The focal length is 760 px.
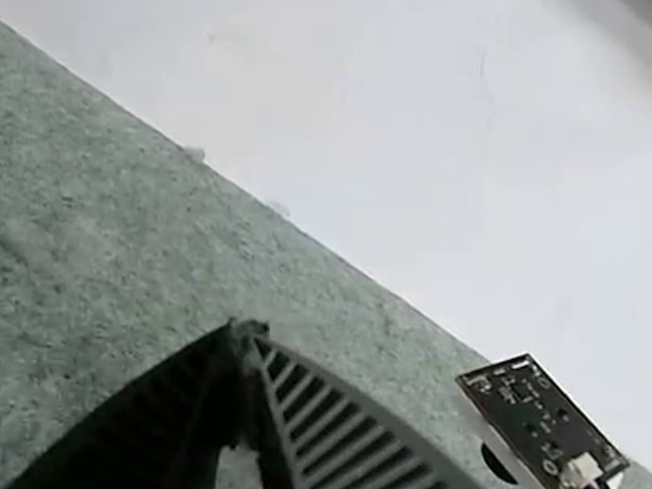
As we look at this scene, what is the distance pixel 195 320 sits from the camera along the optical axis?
0.348m

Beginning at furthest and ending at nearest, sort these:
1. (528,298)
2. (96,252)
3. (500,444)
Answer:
(528,298) > (96,252) > (500,444)

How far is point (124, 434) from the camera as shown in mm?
102

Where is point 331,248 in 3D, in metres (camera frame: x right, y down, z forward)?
(0.003, 0.003, 0.492)

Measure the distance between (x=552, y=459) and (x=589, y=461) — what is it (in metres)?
0.011

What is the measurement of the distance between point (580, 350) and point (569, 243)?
0.274 feet

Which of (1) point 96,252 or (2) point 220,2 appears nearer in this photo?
(1) point 96,252

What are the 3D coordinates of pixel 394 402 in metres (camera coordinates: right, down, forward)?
(0.037, 0.085, 0.408)

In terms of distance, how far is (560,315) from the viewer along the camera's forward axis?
51.1 centimetres

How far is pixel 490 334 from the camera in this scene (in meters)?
0.520

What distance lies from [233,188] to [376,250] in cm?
10.2

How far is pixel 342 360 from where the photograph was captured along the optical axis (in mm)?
404

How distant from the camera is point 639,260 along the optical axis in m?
0.491

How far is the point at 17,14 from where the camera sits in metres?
0.429

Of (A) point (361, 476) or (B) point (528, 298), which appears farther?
(B) point (528, 298)

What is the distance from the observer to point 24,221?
0.320 metres

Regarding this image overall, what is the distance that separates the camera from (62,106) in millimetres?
406

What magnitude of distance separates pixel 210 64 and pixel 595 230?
0.846 ft

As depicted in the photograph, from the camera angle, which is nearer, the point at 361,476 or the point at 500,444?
the point at 361,476

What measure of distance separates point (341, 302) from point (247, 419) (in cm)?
32.9

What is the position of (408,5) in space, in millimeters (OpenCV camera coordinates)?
(45, -133, 423)

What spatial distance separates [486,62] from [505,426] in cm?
27.6

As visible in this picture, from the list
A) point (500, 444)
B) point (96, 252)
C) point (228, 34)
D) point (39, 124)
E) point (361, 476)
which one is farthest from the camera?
point (228, 34)
